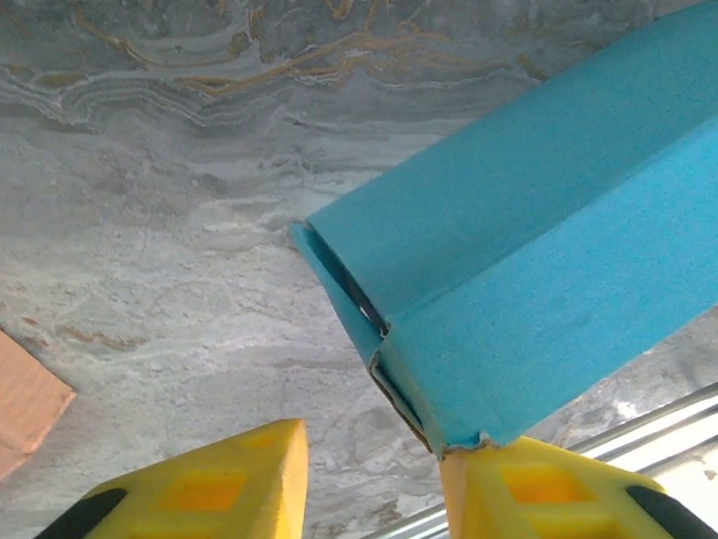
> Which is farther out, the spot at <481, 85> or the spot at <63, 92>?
the spot at <481, 85>
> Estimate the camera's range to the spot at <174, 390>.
21 cm
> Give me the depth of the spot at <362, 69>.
19 cm
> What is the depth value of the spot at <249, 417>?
23 cm
